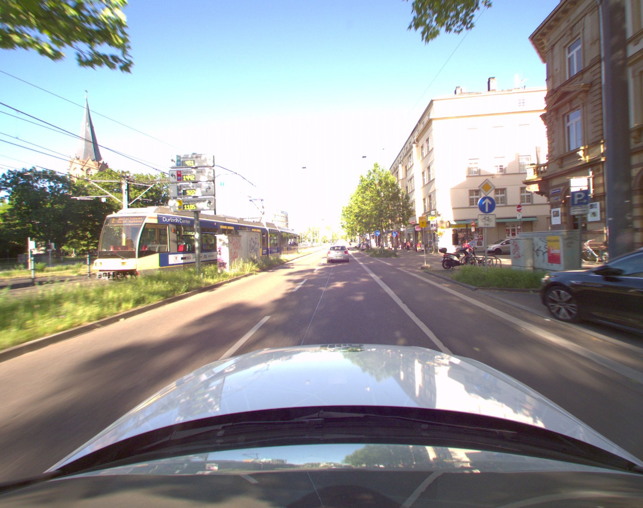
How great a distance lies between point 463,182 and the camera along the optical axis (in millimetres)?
28336

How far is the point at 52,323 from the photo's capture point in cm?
485

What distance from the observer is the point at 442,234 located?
29047 mm

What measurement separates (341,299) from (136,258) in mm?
8959

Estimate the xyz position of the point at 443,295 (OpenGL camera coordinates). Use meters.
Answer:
(3.44, -1.14, -7.37)

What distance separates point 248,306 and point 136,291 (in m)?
2.88

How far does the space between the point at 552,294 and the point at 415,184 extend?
3274 cm

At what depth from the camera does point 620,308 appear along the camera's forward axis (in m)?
3.71

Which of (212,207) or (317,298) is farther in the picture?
(212,207)

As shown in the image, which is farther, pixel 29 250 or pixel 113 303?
pixel 29 250

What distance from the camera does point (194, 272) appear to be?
34.2ft

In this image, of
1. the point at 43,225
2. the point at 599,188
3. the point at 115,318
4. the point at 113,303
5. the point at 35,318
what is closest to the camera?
the point at 35,318

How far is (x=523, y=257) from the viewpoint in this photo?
8.80 metres

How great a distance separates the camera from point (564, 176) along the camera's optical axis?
13.7 meters

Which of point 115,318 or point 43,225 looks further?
point 43,225

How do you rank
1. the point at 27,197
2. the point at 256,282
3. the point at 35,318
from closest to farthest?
the point at 35,318
the point at 256,282
the point at 27,197

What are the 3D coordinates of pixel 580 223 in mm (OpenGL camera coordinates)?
(7171, 829, -6965)

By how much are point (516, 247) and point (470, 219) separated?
21508 millimetres

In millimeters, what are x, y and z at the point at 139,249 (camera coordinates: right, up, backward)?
(-7387, 218, -11527)

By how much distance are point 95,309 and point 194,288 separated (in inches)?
129

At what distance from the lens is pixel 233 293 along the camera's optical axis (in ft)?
28.1

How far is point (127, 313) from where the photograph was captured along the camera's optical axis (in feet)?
20.0

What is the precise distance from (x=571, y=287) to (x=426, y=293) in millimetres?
3522
